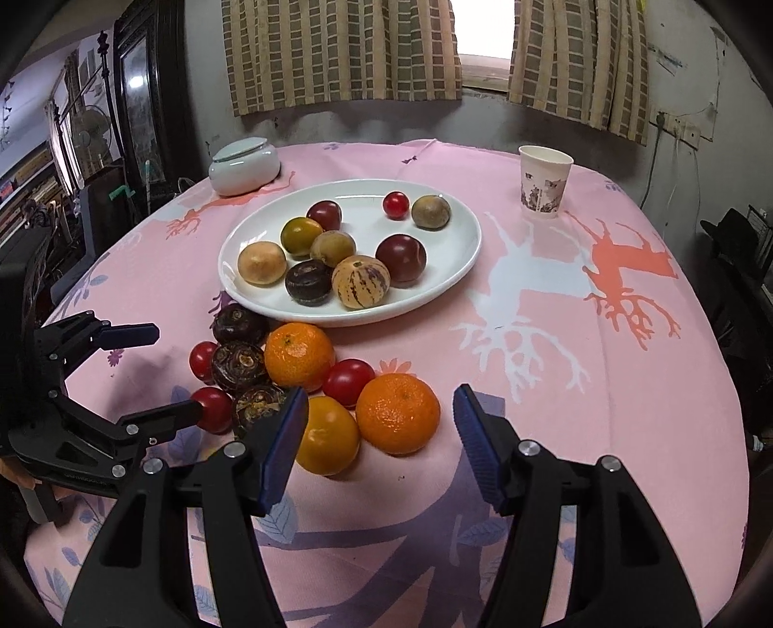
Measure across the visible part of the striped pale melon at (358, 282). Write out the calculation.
Actual size ≈ 4.1 cm
Edge pixels: (332, 282), (390, 282)
Apparent size = 390 - 332 = 58 px
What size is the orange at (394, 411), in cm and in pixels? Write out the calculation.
Actual size ≈ 4.4 cm
Edge pixels: (361, 391), (433, 435)
Apparent size = sqrt((433 - 361)^2 + (435 - 391)^2) = 84 px
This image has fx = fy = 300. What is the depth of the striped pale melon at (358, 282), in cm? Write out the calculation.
Distance = focal length * actual size / apparent size = 300 * 4.1 / 58 = 21.2 cm
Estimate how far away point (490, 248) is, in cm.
28.5
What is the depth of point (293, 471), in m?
0.151
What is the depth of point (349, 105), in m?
0.897
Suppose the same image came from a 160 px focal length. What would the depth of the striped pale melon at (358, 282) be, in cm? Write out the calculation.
Distance = focal length * actual size / apparent size = 160 * 4.1 / 58 = 11.3 cm
